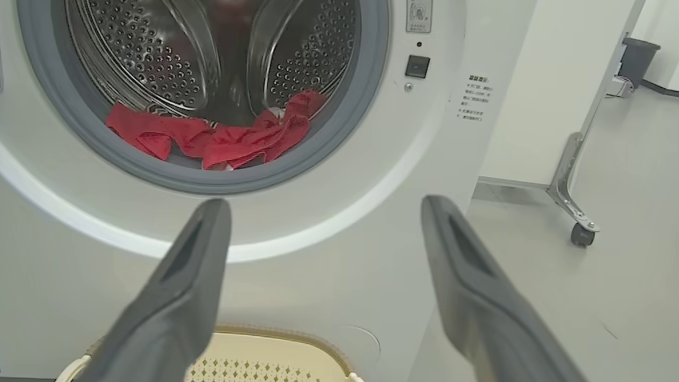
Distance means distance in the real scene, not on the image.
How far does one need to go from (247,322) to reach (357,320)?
0.430 ft

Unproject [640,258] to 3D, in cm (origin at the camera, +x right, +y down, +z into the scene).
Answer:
(71.8, 15.9, 119.5)

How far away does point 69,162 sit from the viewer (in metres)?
0.480

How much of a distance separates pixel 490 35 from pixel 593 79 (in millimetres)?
872

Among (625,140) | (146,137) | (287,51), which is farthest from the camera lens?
(625,140)

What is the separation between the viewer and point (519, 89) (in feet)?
3.809

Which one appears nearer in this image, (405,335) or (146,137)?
(146,137)

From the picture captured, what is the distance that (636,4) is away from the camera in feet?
3.589

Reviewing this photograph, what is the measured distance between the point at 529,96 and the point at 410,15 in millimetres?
827

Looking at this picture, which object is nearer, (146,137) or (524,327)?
(524,327)

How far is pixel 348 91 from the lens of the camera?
472 millimetres

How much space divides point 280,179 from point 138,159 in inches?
5.74

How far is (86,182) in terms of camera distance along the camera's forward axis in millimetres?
491

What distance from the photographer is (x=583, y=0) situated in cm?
107.8

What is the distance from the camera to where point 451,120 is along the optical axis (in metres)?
0.488

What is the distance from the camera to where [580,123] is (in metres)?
1.231

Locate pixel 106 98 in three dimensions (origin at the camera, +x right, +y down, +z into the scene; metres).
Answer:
(-0.241, -0.096, 0.490)

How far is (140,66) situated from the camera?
0.661 m

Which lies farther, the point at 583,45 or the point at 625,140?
the point at 625,140

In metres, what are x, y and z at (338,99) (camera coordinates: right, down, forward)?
(0.000, -0.092, 0.483)

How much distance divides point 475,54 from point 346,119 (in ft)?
0.450

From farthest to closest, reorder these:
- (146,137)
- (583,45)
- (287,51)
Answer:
(583,45)
(287,51)
(146,137)

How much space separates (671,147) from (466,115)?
2128mm
